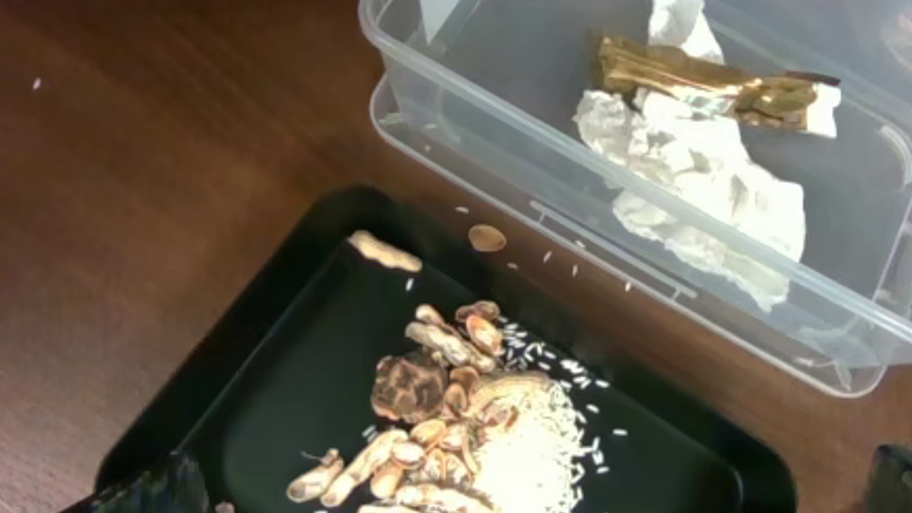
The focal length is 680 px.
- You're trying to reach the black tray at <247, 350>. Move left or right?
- left
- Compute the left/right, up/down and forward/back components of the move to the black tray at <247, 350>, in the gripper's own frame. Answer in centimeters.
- 14.4 centimeters left, 12.0 centimeters down, 20.6 centimeters forward
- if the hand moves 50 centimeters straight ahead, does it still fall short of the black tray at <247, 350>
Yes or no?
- no
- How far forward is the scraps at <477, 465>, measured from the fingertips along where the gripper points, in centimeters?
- ~17.8 centimeters
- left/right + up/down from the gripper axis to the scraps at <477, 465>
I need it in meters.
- 0.030 meters left, 0.167 meters down
